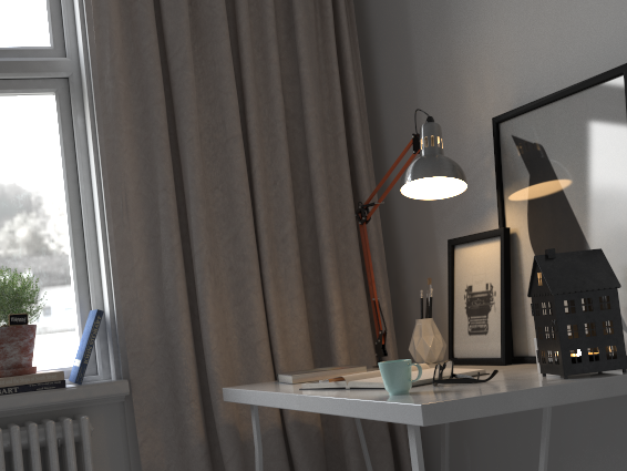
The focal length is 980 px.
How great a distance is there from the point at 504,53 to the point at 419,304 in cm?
84

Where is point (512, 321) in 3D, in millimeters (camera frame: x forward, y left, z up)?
(2447, -486, -213)

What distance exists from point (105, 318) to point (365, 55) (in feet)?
3.90

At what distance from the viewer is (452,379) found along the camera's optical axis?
1.98 m

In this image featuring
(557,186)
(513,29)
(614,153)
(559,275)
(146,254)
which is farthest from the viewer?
(146,254)

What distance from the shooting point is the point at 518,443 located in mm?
2593

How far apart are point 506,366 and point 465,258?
1.13 feet

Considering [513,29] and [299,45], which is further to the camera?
[299,45]

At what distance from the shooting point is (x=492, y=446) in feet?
8.88

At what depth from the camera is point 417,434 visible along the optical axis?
178cm

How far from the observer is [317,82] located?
3079mm

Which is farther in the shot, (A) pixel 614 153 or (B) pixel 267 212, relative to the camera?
(B) pixel 267 212

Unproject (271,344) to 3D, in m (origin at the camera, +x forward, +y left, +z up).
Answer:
(2.88, 0.12, -0.32)

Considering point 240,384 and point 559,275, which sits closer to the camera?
point 559,275

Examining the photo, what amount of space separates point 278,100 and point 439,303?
78 cm

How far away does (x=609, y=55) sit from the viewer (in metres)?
2.19

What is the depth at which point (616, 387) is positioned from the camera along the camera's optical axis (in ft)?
6.01

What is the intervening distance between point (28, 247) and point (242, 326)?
2.25 feet

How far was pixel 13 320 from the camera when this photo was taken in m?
2.67

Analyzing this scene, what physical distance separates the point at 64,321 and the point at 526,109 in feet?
4.83

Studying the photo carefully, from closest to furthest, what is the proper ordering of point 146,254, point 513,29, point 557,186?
point 557,186 → point 513,29 → point 146,254

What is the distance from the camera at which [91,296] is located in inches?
115

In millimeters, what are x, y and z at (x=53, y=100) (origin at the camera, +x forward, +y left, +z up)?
(2983, 797, 415)
